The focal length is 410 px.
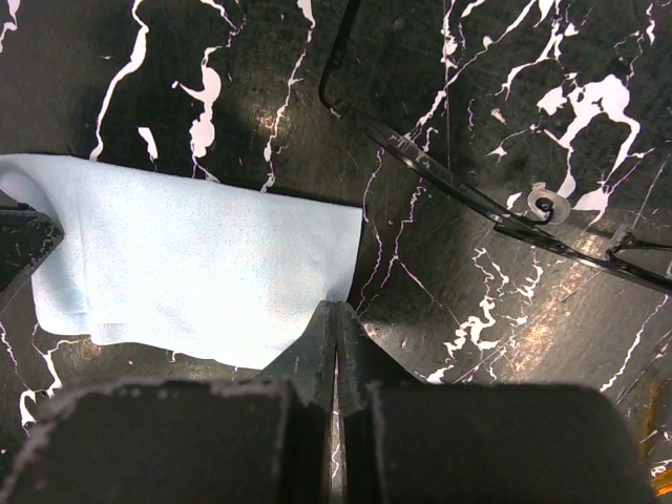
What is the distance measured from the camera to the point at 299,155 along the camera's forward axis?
0.442 feet

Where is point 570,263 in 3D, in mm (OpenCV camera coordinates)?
(76, 2, 135)

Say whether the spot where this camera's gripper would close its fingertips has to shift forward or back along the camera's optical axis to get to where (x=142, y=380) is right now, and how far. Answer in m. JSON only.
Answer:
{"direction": "forward", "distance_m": 0.027}

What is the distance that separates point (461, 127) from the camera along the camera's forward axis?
0.411 feet

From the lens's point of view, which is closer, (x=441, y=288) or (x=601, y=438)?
(x=601, y=438)

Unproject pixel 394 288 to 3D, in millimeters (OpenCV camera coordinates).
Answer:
(19, 11, 146)

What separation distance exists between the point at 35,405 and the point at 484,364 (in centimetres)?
20.2

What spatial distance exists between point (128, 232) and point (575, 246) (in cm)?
15.5

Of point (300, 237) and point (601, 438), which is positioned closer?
point (601, 438)

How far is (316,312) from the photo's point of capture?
134mm

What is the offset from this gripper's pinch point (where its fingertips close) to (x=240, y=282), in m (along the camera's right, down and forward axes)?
(-0.035, -0.010, 0.002)

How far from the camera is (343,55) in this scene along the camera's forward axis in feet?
0.403

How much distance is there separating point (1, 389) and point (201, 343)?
109 mm

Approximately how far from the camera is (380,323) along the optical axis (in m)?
0.152

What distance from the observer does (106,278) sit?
0.512 feet

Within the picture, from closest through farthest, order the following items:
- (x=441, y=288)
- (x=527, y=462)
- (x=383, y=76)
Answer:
1. (x=527, y=462)
2. (x=383, y=76)
3. (x=441, y=288)

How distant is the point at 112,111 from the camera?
0.452 feet

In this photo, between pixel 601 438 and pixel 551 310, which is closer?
pixel 601 438

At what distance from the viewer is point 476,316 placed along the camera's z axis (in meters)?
0.146

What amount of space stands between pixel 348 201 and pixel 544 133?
0.063 metres

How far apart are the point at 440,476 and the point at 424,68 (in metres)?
0.118

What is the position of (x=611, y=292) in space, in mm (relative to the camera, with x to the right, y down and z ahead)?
(91, 12, 137)

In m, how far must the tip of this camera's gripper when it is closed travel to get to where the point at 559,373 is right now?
0.085

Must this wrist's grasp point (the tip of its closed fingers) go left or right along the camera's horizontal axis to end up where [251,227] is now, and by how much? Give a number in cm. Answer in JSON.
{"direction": "left", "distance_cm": 2.9}

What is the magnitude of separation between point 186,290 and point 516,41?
0.448ft

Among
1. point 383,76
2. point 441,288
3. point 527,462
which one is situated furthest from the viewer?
point 441,288

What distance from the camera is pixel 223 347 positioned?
162 mm
